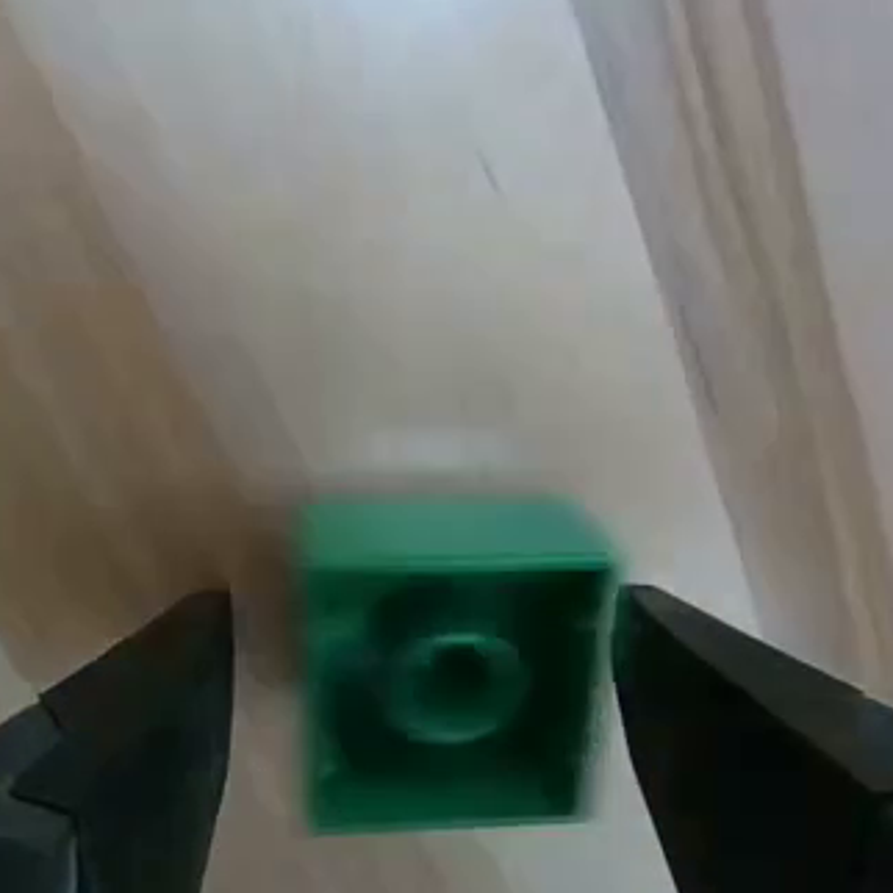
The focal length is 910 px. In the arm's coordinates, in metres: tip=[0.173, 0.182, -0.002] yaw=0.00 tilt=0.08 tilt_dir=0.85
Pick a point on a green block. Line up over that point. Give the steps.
Green block: pixel (445, 664)
Where the gripper would land: (421, 631)
Gap right in the picture ~ 0.004 m
Gap up in the picture ~ -0.005 m
Picture right, in the arm's axes = (cos(yaw), sin(yaw)) = (cos(0.00), sin(0.00)) = (1.000, 0.000)
Picture up, in the arm's axes = (-sin(yaw), cos(yaw)) = (0.000, 1.000)
Move = gap right * picture right + gap up * picture up = 0.004 * (1.000, 0.000) + (-0.005) * (0.000, 1.000) = (0.004, -0.005) m
Target = tip + move = (0.173, 0.182) + (0.004, -0.005) = (0.177, 0.177) m
Distance to move = sqrt(0.004**2 + (-0.005)**2) = 0.006 m
Lined up before moving (within 0.02 m)? 0.006 < 0.02, so yes
